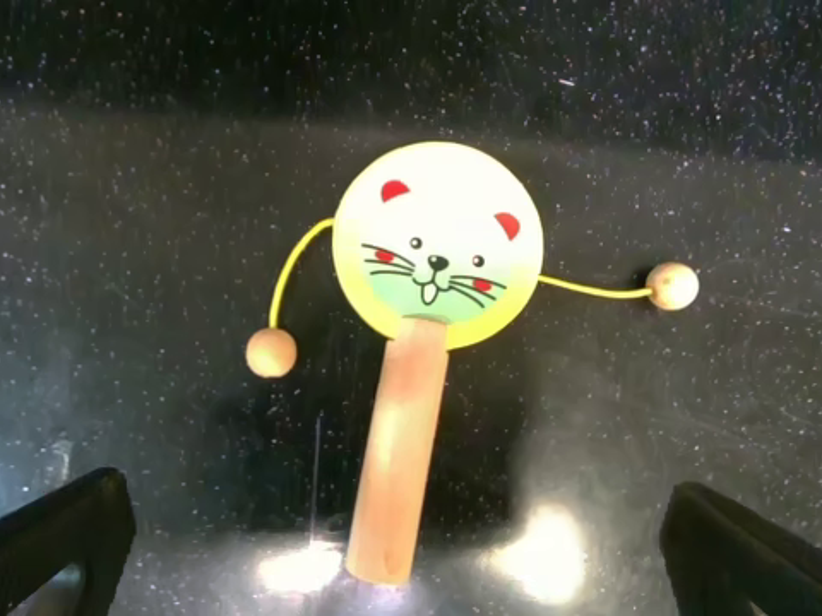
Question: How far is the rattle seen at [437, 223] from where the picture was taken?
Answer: About 12.9 centimetres.

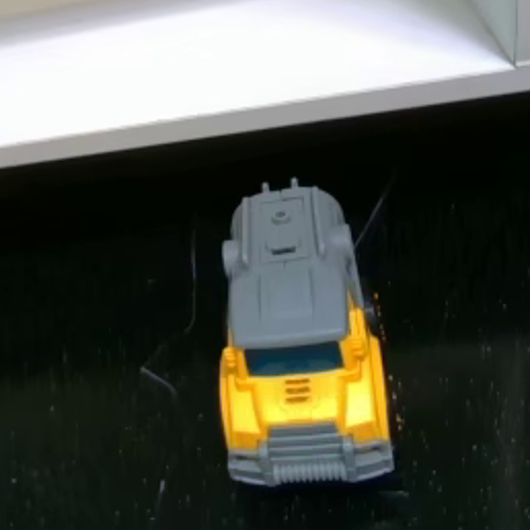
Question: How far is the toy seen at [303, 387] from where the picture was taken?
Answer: About 21.9 centimetres.

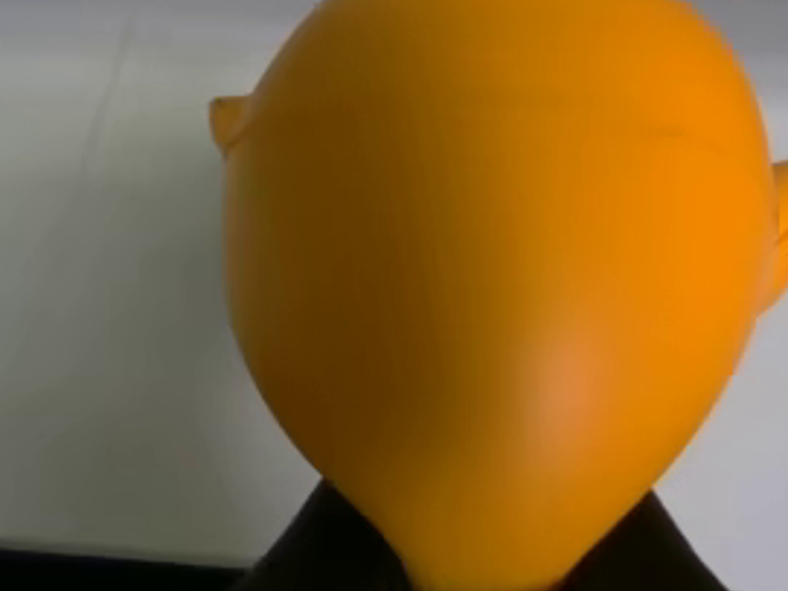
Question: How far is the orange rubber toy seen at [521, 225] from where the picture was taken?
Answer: About 6.8 centimetres.

